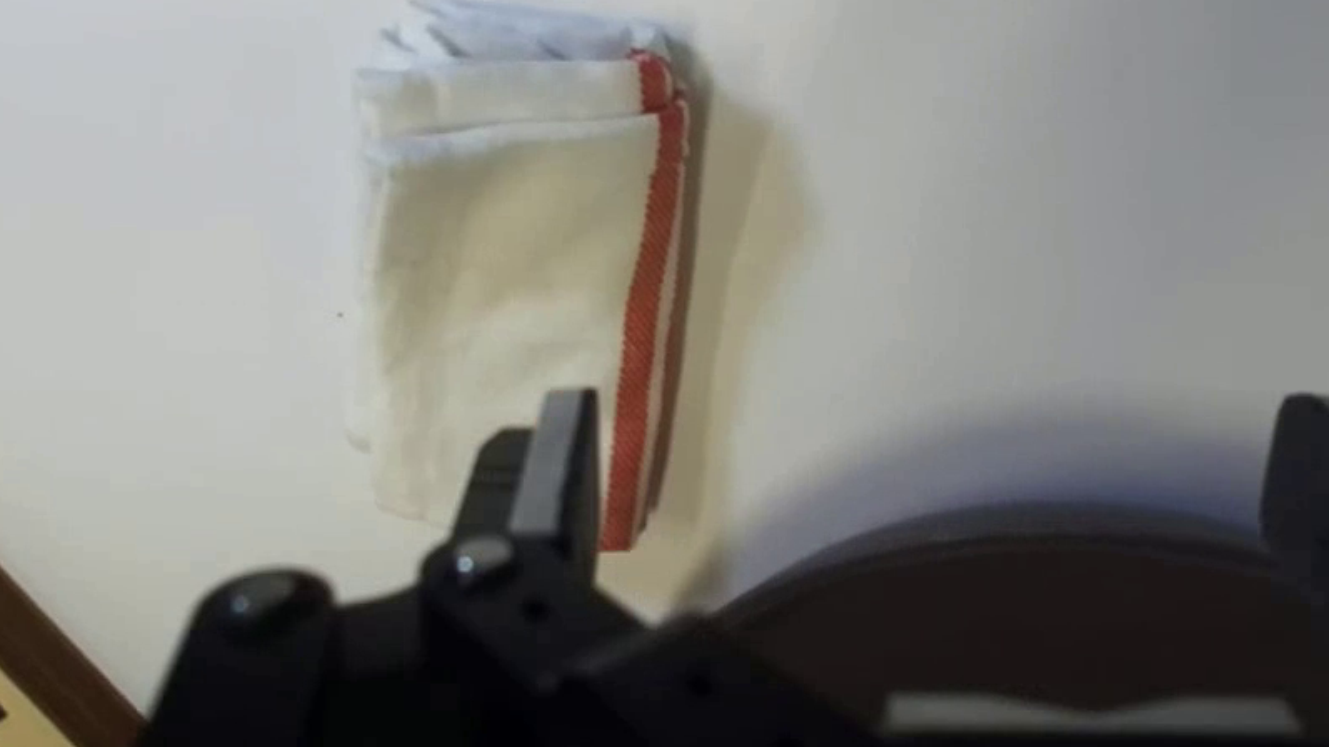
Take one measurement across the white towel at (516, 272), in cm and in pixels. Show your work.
Physical span ≈ 9.0 cm
Edge pixels: (363, 266), (679, 280)
Span in pixels = √((679 − 363)² + (280 − 266)²) = 316 px
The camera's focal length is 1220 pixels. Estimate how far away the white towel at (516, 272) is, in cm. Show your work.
Depth = focal length × physical span ÷ span in pixels = 1220 × 9.0 ÷ 316 = 34.7 cm
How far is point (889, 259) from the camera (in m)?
0.343
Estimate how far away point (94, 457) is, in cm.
46.0
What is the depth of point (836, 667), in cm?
37.6
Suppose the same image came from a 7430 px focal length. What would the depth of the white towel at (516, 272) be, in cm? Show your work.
Depth = focal length × physical span ÷ span in pixels = 7430 × 9.0 ÷ 316 = 211.6 cm
